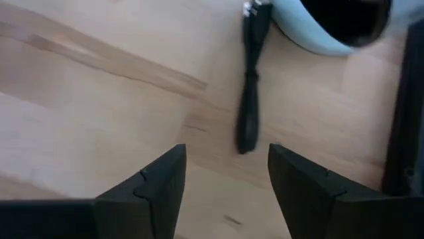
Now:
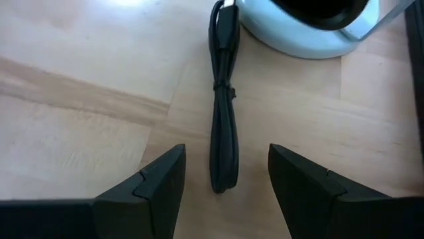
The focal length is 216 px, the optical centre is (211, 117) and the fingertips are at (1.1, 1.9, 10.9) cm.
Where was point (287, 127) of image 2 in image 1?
[297, 110]
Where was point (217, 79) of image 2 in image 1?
[249, 69]
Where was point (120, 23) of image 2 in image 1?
[164, 3]
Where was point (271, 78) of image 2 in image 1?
[289, 68]
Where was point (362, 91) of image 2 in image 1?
[358, 87]
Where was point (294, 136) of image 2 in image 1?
[301, 118]
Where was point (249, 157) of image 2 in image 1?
[265, 130]
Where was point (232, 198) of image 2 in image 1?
[251, 158]
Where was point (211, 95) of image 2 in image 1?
[240, 78]
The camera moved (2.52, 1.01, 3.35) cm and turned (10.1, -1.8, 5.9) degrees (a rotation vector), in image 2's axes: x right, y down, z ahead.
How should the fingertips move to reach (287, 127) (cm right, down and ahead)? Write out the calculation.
Same point in image 1: (297, 110)
Lens distortion: small
Without the rotation = (297, 110) rotated by (-10.1, 1.8, -5.9) degrees = (306, 139)
Disparity in x = 306 − 287 = 19 px
Pixels from centre = 306 − 211 = 95 px
Depth = (focal length × move right − pixels from centre × move ahead) ÷ disparity = (216 × 2.52 − 95 × 3.35) ÷ 19 = (544.32 − 318.25) ÷ 19 = 226.07 ÷ 19 = 11.9 cm
Right of the camera = (x − centre x) × depth ÷ focal length = (287 − 211) × 11.9 ÷ 216 = 4.2 cm
Down from the camera = (y − centre y) × depth ÷ focal length = (127 − 117) × 11.9 ÷ 216 = 0.6 cm
From the fingertips = (right, down, depth) − fingertips = (4.2, 0.6, 11.9) − (1.1, 1.9, 10.9) = (3.1, -1.3, 1.0) cm
Between the fingers? maybe
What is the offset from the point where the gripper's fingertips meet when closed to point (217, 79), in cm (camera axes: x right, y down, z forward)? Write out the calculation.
Same point in image 1: (249, 69)
Lens distortion: small
Without the rotation = (249, 69) rotated by (-10.1, 1.8, -5.9) degrees = (252, 104)
Disparity in x = 252 − 217 = 35 px
Pixels from centre = 252 − 211 = 41 px
Depth = (focal length × move right − pixels from centre × move ahead) ÷ disparity = (216 × 2.52 − 41 × 3.35) ÷ 35 = (544.32 − 137.35) ÷ 35 = 406.97 ÷ 35 = 11.6 cm
Right of the camera = (x − centre x) × depth ÷ focal length = (217 − 211) × 11.6 ÷ 216 = 0.3 cm
Down from the camera = (y − centre y) × depth ÷ focal length = (79 − 117) × 11.6 ÷ 216 = -2.0 cm
From the fingertips = (right, down, depth) − fingertips = (0.3, -2.0, 11.6) − (1.1, 1.9, 10.9) = (-0.8, -3.9, 0.7) cm
Between the fingers? no
